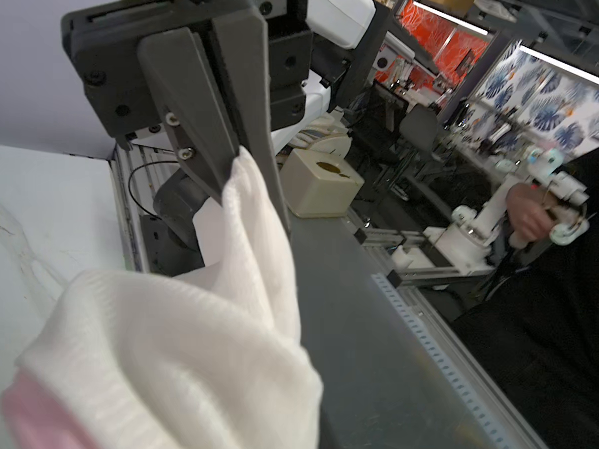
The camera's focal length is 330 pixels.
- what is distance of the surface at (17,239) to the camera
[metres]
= 0.381
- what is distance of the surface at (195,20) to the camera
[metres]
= 0.116
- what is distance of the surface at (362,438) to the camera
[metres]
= 0.074
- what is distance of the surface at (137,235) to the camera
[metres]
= 0.485
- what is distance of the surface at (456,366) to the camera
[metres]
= 0.670
